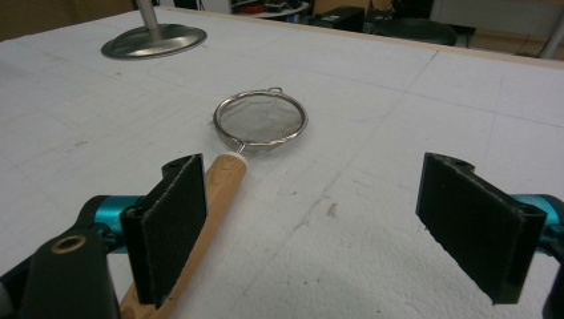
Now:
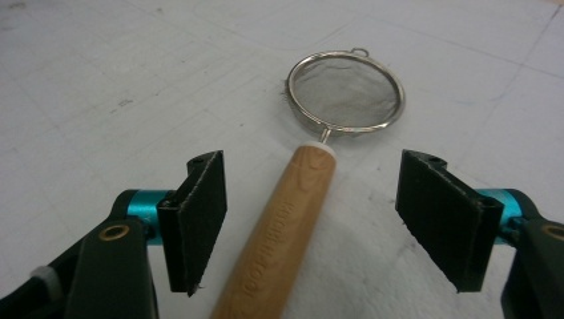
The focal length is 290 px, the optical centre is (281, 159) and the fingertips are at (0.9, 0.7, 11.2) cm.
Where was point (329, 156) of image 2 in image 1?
[238, 160]
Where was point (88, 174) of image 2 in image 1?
[42, 199]
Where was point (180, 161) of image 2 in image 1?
[125, 182]
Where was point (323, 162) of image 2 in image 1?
[233, 165]
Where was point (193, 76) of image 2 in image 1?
[142, 120]
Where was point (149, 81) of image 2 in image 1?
[104, 126]
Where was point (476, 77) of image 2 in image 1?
[370, 102]
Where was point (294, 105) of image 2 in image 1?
[219, 130]
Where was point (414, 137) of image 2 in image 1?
[317, 148]
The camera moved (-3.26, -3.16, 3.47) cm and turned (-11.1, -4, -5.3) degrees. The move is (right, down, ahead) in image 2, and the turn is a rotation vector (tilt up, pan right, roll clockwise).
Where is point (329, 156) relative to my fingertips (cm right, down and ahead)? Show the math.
Same point in image 1: (238, 160)
Lens distortion: small
Corrected for the turn = (238, 160) rotated by (11.1, 4, 5.3) degrees = (261, 100)
Disparity in x = 261 - 329 = -68 px
Pixels from centre = 261 - 281 = -20 px
Depth = (focal length * move right - pixels from centre * move ahead) / disparity = (290 * (-3.26) - (-20) * 3.47) / (-68) = (-945.4 - (-69.4)) / (-68) = -876 / (-68) = 12.9 cm
Right of the camera = (x - centre x) * depth / focal length = (329 - 281) * 12.9 / 290 = 2.1 cm
Down from the camera = (y - centre y) * depth / focal length = (156 - 159) * 12.9 / 290 = -0.1 cm
Offset = (right, down, depth) - fingertips = (2.1, -0.1, 12.9) - (0.9, 0.7, 11.2) = (1.2, -0.8, 1.7) cm
Between the fingers? no
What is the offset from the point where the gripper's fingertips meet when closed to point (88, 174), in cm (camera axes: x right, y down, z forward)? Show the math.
Same point in image 1: (42, 199)
Lens distortion: small
Corrected for the turn = (42, 199) rotated by (11.1, 4, 5.3) degrees = (74, 122)
Disparity in y = 122 - 174 = -52 px
Pixels from centre = 122 - 159 = -37 px
Depth = (focal length * move down - pixels from centre * move ahead) / disparity = (290 * (-3.16) - (-37) * 3.47) / (-52) = (-916.4 - (-128.39)) / (-52) = -788.01 / (-52) = 15.2 cm
Right of the camera = (x - centre x) * depth / focal length = (88 - 281) * 15.2 / 290 = -10.1 cm
Down from the camera = (y - centre y) * depth / focal length = (174 - 159) * 15.2 / 290 = 0.8 cm
Offset = (right, down, depth) - fingertips = (-10.1, 0.8, 15.2) - (0.9, 0.7, 11.2) = (-11.0, 0.1, 4.0) cm
Between the fingers? no
